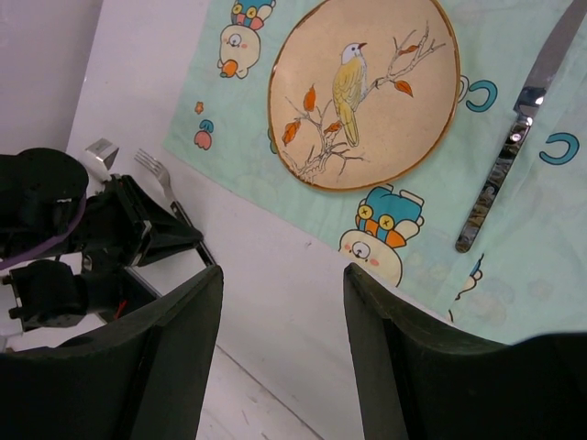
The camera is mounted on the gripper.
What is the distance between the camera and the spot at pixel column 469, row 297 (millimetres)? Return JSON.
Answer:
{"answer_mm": 313}
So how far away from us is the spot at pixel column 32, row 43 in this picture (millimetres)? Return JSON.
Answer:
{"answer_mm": 586}
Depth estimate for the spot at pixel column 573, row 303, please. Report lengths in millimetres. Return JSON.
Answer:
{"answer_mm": 274}
